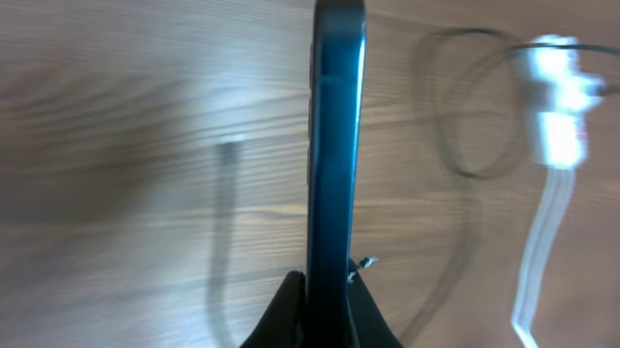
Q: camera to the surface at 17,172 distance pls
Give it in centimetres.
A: 24.8 cm
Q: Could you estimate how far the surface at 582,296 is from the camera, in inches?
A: 27.5 in
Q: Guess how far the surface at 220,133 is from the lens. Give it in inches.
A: 12.2 in
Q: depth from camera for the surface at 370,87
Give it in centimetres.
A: 37.5 cm
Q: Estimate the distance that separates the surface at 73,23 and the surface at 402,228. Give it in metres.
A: 0.405 m
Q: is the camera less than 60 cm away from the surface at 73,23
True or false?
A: true
